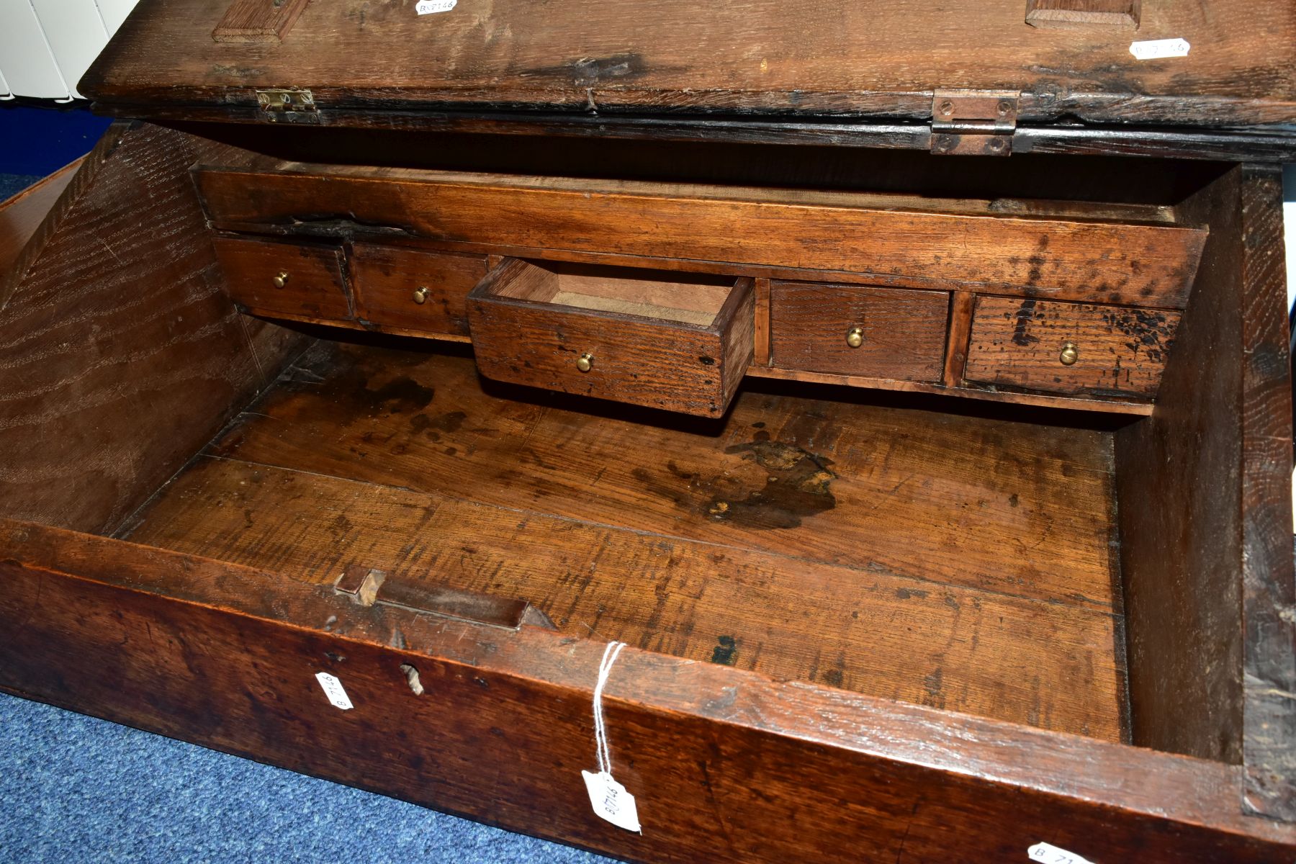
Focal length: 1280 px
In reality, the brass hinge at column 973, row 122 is 5 cm wide.
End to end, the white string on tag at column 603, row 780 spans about 11 cm.
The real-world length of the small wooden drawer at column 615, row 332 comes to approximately 20 cm.
